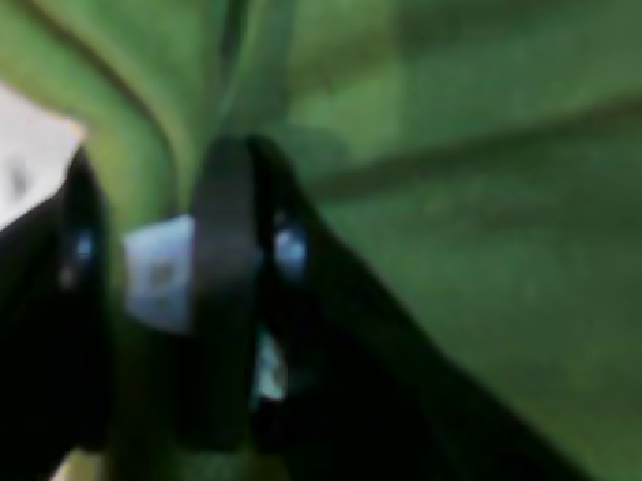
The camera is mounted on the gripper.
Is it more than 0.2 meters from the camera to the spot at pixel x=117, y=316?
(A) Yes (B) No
(B) No
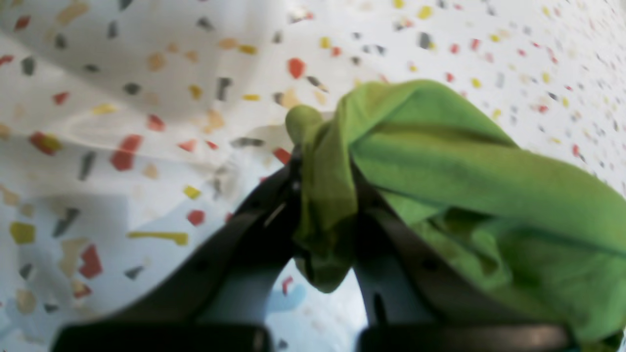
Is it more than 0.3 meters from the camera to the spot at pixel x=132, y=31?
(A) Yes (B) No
(B) No
